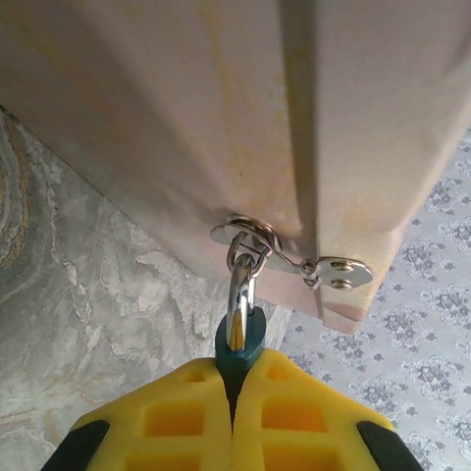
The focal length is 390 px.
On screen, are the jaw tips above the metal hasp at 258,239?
No
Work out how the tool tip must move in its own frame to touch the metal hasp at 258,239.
Right by 0.006 m, up by 0.031 m and forward by 0.015 m
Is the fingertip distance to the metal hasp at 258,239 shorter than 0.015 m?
No
